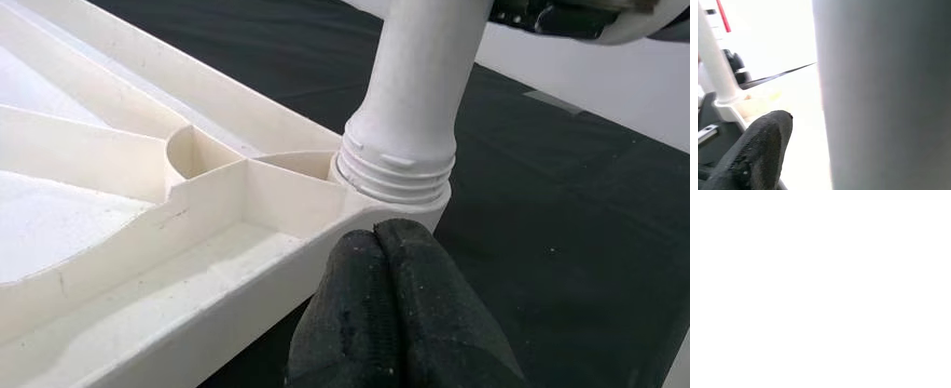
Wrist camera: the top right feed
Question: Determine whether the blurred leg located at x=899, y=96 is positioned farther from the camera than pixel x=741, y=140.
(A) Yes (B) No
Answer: B

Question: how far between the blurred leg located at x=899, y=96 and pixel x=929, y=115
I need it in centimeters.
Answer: 0.9 cm

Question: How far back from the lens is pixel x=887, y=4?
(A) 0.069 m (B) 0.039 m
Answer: B

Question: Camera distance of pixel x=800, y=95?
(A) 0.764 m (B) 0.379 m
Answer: B

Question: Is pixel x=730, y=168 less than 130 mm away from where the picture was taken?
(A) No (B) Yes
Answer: B

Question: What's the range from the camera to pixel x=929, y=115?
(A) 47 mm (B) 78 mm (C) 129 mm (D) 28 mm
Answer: A

